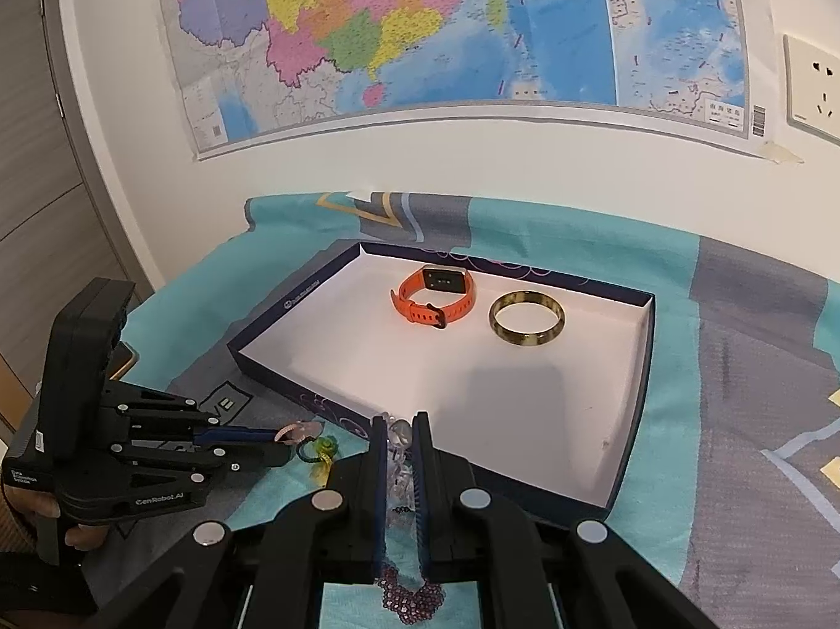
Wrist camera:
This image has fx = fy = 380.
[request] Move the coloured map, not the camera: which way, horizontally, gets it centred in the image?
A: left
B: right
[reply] A
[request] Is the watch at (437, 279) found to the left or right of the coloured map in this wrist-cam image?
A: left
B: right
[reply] A
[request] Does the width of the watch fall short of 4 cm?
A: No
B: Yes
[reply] A
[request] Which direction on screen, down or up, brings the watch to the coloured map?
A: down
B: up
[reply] B
